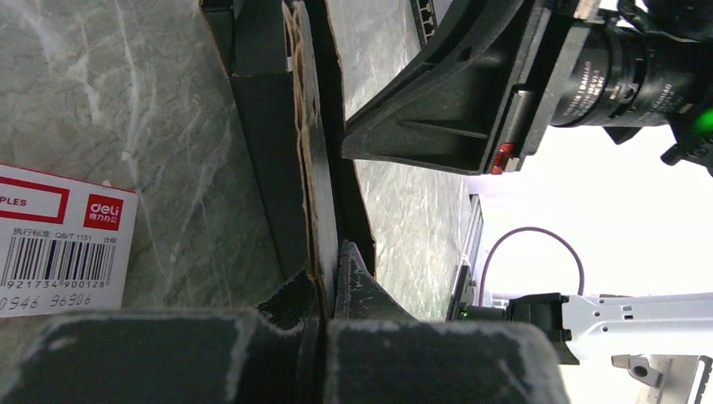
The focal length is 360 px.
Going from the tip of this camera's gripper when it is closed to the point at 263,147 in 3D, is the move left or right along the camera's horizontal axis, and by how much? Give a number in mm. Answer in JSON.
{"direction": "left", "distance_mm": 35}

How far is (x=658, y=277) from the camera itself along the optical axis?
679 millimetres

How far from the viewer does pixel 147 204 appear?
13.7 centimetres

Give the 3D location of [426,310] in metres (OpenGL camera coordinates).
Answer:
(0.083, -0.125, -0.424)

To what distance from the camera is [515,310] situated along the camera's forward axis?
1.589 feet

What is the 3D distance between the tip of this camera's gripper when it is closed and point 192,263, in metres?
0.064

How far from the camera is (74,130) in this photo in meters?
0.117

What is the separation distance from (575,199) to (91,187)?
2.385 ft

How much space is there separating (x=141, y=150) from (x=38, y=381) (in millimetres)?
123

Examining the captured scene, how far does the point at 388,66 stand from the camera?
1.148 ft

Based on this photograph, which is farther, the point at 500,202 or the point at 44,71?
the point at 500,202

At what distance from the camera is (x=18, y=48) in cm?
10.5

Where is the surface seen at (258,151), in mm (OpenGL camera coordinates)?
(-44, 24, -163)

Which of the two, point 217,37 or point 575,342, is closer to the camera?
point 217,37

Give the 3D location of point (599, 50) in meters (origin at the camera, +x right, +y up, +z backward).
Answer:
(0.126, 0.079, -0.185)

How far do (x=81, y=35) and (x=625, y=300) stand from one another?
0.513 meters

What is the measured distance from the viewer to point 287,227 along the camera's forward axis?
0.184 meters

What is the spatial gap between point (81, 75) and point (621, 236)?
799mm

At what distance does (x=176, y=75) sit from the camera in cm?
14.9

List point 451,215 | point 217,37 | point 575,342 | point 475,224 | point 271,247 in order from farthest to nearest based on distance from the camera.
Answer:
point 475,224
point 451,215
point 575,342
point 271,247
point 217,37

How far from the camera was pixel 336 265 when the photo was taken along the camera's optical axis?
0.114 meters

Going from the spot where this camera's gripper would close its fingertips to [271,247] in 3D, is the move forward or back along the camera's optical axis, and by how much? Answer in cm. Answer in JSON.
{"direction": "forward", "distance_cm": 4.7}

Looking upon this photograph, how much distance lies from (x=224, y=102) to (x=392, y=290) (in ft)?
0.757

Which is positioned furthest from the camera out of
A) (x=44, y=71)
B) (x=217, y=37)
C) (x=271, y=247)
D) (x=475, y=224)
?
(x=475, y=224)

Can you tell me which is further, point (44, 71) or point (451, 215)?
point (451, 215)

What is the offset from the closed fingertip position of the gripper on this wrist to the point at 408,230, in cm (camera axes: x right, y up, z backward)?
(6.1, -1.0, -22.9)

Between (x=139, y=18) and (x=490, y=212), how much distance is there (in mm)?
710
